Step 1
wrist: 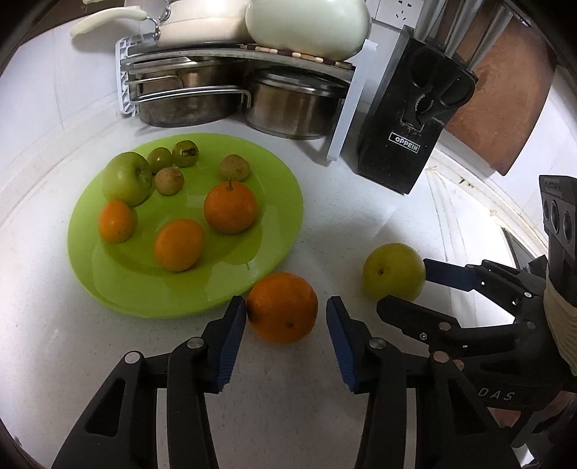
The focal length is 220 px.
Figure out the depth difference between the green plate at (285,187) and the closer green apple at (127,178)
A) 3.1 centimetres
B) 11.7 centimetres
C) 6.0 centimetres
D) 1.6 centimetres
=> C)
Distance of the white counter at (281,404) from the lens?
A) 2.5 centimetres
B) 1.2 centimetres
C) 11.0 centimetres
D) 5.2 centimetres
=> C)
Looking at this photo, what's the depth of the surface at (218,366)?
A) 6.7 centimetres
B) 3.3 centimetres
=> A)
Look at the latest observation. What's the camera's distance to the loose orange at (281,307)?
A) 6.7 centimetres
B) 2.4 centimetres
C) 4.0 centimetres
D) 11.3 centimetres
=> D)
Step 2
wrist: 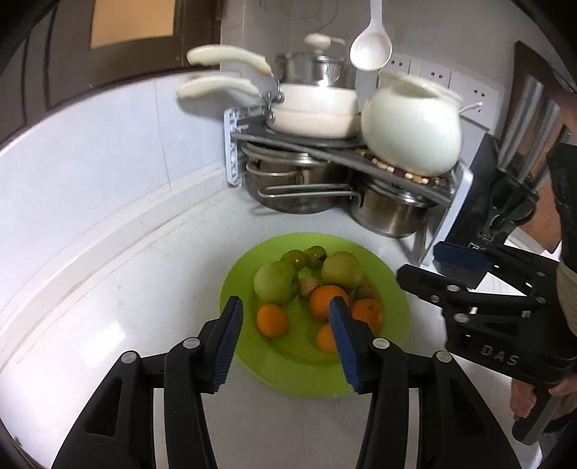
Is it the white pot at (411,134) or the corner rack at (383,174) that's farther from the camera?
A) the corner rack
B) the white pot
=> A)
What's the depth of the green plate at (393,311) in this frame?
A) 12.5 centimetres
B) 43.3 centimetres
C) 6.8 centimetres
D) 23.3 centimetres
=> D)
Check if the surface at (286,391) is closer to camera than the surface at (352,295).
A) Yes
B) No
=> A)
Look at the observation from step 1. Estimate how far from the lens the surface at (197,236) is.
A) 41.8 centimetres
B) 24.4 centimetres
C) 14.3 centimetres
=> C)
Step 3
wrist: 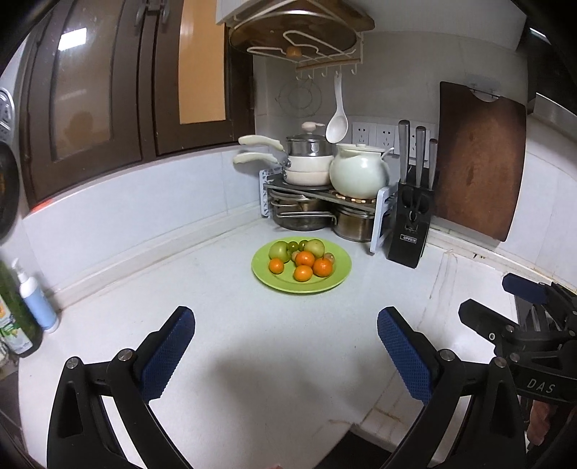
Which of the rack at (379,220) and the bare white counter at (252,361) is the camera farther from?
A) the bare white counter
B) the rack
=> B)
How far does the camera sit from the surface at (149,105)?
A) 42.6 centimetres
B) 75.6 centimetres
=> A)
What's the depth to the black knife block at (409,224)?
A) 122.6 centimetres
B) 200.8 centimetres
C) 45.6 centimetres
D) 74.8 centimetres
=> C)
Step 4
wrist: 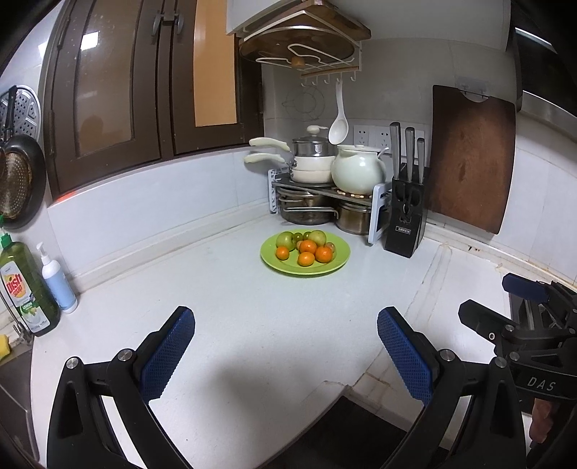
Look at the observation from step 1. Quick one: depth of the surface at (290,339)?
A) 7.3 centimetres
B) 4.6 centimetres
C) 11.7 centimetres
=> C)
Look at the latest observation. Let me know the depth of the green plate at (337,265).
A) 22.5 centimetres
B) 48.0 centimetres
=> B)
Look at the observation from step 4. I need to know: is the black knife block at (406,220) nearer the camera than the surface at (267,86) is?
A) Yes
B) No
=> A)
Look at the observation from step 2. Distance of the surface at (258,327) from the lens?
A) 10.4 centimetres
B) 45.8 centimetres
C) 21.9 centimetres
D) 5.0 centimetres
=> C)
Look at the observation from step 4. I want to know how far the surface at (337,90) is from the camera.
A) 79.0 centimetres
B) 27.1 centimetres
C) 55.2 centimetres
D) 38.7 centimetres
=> C)
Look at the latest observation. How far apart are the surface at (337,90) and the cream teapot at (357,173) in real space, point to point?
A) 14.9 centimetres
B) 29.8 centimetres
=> B)
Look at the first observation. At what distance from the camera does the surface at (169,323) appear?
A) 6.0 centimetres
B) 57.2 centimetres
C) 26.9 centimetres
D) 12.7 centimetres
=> D)
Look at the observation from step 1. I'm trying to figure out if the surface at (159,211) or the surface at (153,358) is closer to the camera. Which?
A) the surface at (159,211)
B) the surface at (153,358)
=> B)
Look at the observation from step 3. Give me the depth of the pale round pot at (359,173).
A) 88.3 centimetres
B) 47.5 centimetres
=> B)
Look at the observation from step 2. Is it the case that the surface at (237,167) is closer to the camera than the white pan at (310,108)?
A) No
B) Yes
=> A)
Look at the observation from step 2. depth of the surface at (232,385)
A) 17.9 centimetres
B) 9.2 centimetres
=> A)
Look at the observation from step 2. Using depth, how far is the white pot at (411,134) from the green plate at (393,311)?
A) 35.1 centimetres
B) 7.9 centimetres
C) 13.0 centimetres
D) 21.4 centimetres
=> D)
